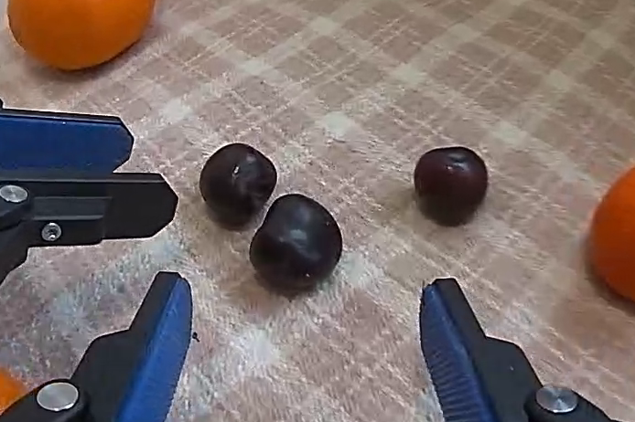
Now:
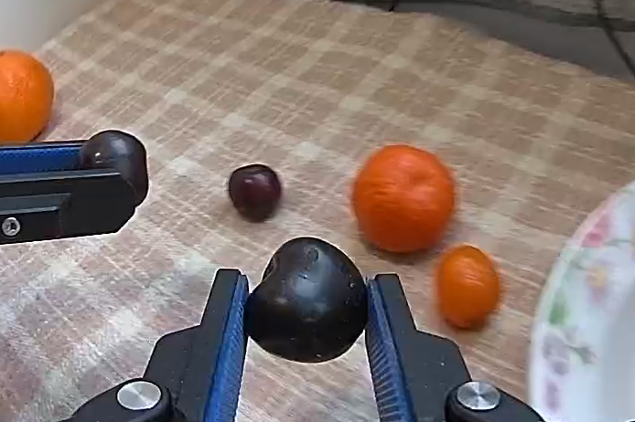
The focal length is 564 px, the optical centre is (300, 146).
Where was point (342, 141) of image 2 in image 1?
[553, 129]
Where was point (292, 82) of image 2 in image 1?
[479, 38]
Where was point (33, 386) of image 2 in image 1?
out of view
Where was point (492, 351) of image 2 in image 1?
out of view
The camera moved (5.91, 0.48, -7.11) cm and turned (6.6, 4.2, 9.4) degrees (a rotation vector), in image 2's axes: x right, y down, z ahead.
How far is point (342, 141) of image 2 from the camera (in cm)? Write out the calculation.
In image 1: (553, 129)
Lens distortion: too large to triangulate
Estimated depth ~ 27.3 cm
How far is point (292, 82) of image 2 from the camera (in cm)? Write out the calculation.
In image 1: (479, 38)
Lens distortion: too large to triangulate
Estimated depth ~ 31.4 cm
